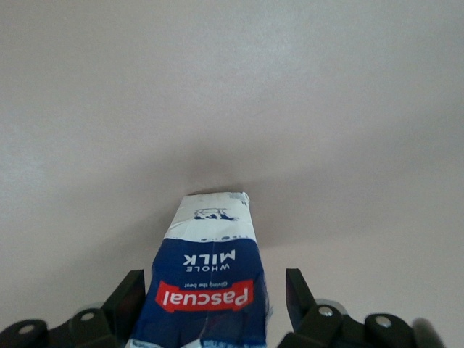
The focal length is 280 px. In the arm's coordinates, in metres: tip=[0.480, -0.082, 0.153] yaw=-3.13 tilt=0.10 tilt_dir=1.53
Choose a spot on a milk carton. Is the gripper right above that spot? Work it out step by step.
Milk carton: pixel (211, 283)
Going straight down, the gripper lands at: (215, 277)
Error right in the image ~ -0.001 m
Error up in the image ~ 0.004 m
Image right, in the arm's axes = (cos(yaw), sin(yaw)) = (cos(-3.13), sin(-3.13)) = (-1.000, -0.012)
Image up, in the arm's axes = (-sin(yaw), cos(yaw)) = (0.012, -1.000)
Move = error right * image right + error up * image up = -0.001 * (-1.000, -0.012) + 0.004 * (0.012, -1.000) = (0.001, -0.004) m
Goal = tip + move = (0.480, -0.082) + (0.001, -0.004) = (0.481, -0.086) m
Distance to move = sqrt(0.001**2 + (-0.004)**2) = 0.004 m
Lined up (within 0.02 m)? 0.004 < 0.02, so yes
